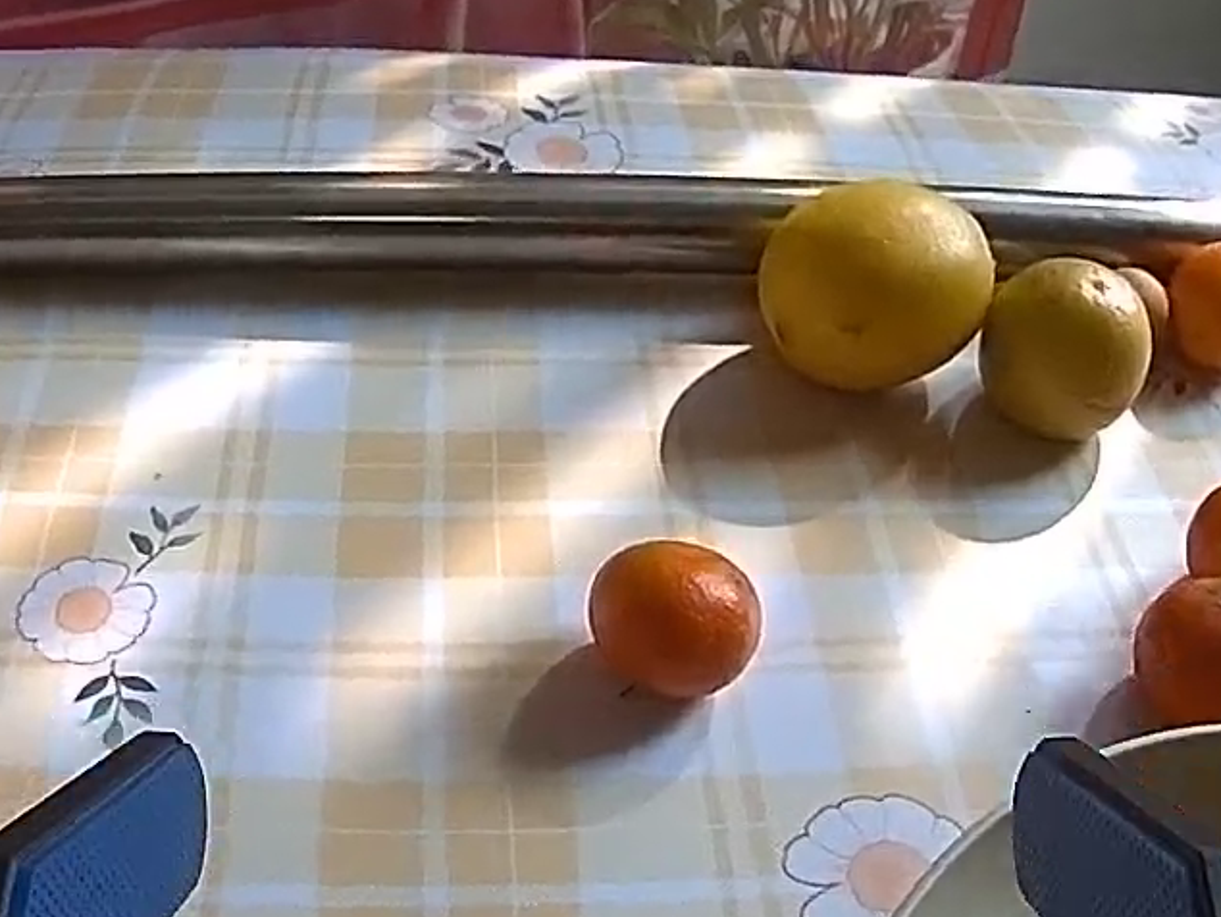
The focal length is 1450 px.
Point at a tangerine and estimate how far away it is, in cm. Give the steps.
Position in the image: (667, 609)
Edge pixels: (588, 620), (759, 620)
Size in pixels = 759 − 588 = 171 px
Physical size ≈ 3.4 cm
Distance from the camera = focal length × physical size / size in pixels = 1450 × 3.4 / 171 = 28.8 cm
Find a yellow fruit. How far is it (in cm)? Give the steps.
Position in the image: (871, 270)
Edge pixels: (757, 286), (992, 286)
Size in pixels = 992 − 757 = 235 px
Physical size ≈ 5.9 cm
Distance from the camera = focal length × physical size / size in pixels = 1450 × 5.9 / 235 = 36.4 cm
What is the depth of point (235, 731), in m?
0.274
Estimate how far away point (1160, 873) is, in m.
0.104
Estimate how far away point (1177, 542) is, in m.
0.338
